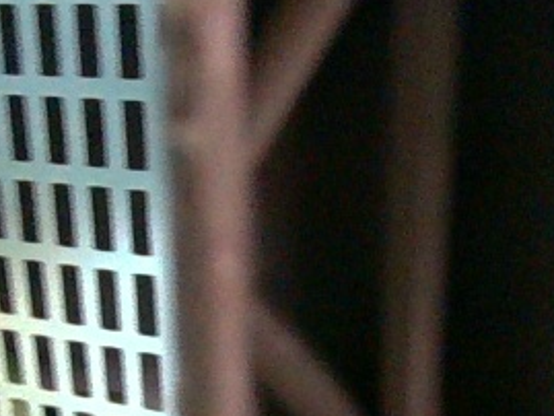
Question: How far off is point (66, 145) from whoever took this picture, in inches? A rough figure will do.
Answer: 11 in

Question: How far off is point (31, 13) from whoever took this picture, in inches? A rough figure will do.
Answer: 10 in

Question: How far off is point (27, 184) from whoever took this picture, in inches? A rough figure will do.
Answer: 11 in

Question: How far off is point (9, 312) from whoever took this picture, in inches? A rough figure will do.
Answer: 12 in

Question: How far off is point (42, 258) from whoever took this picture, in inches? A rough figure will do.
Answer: 11 in

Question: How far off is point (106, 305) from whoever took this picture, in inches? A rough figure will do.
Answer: 11 in

